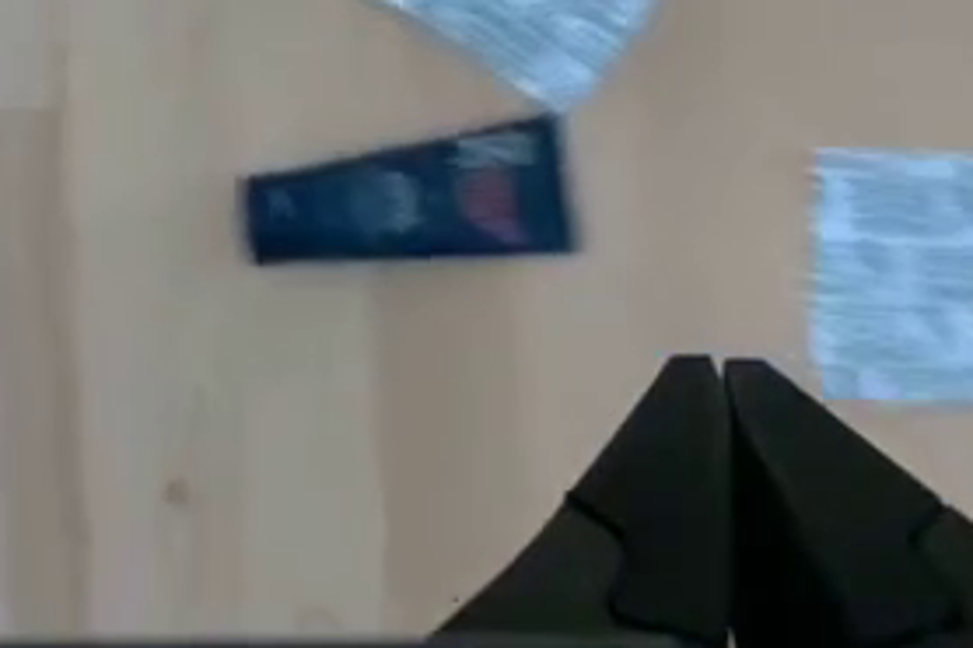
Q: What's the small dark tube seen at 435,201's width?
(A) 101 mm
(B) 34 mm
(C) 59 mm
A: B
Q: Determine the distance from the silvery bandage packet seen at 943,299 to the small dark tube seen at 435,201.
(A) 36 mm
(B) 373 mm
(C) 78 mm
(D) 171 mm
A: D
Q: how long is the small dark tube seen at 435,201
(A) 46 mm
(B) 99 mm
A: B
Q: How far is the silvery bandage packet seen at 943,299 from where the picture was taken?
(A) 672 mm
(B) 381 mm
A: B
